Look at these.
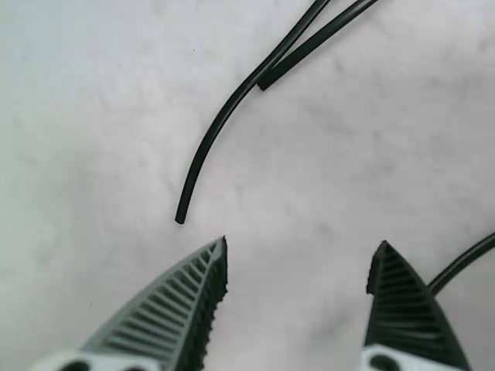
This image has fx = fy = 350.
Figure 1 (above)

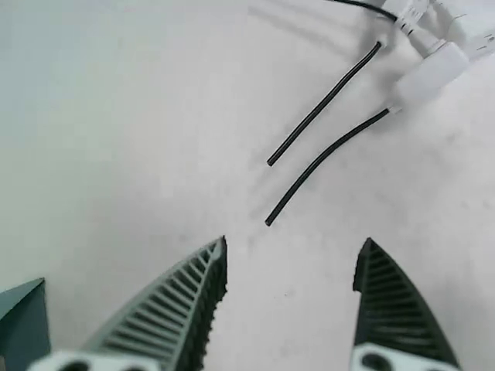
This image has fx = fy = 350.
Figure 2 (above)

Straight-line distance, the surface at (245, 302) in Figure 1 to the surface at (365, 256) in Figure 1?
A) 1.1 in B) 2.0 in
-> B
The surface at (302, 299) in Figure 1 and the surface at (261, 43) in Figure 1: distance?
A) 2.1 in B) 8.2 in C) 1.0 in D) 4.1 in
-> D
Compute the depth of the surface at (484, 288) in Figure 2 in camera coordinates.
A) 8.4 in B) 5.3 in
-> A
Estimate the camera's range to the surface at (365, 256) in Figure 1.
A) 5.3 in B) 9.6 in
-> A
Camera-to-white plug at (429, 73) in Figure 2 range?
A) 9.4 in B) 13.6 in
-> A
